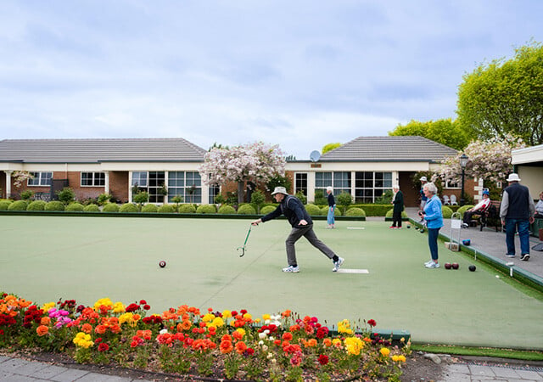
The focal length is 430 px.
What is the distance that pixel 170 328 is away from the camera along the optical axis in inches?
162

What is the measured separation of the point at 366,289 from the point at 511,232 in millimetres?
4316

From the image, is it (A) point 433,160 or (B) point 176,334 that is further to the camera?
(A) point 433,160

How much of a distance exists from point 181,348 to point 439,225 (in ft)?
19.4

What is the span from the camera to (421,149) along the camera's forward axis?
33.0 meters

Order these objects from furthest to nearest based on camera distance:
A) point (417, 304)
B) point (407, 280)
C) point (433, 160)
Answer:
point (433, 160), point (407, 280), point (417, 304)

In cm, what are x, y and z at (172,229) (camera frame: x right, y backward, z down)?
(-386, -1666, 151)

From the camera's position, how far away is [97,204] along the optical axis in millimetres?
29297

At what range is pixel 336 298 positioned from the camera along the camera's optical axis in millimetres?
5855

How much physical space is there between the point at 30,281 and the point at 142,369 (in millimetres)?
4348

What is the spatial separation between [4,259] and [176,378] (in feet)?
24.1

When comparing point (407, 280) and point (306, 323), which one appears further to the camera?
point (407, 280)

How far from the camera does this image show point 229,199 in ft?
95.4

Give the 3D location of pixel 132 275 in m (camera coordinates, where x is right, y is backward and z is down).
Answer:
(-2.42, -7.46, 1.48)

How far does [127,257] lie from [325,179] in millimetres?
23337

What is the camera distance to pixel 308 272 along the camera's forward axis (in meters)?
7.88

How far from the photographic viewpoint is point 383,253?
1020 cm

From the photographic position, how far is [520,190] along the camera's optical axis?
8891 mm

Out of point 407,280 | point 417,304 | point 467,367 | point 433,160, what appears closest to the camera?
point 467,367

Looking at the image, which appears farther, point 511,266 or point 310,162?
point 310,162

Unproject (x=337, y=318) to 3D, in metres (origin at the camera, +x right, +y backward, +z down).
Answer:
(0.75, -4.89, 1.46)

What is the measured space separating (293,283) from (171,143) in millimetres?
31980

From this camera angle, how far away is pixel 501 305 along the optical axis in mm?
5570
